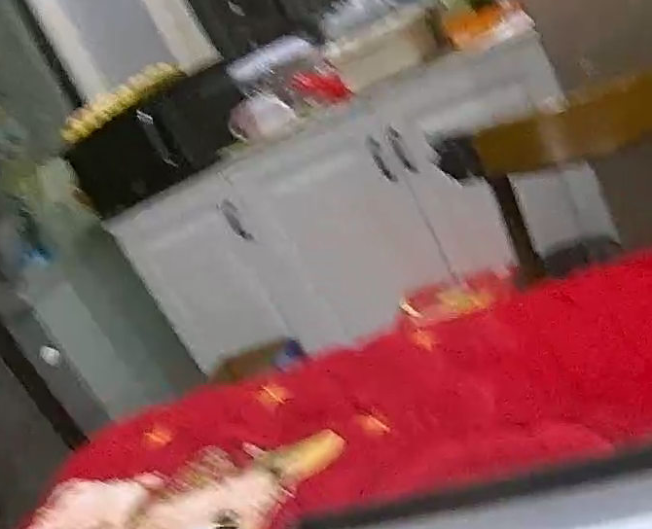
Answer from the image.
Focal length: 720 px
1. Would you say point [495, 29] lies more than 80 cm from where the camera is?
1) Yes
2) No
1
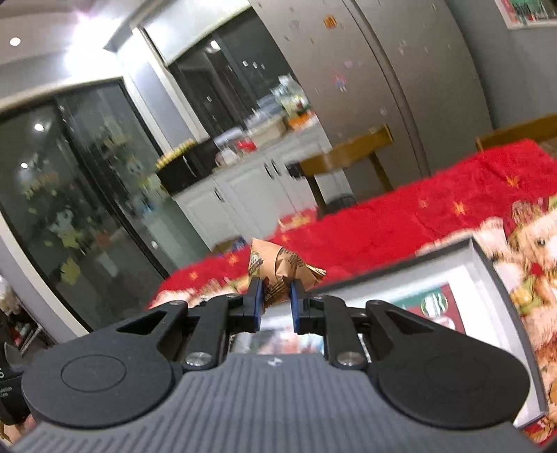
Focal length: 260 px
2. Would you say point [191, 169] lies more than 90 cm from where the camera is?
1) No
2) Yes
2
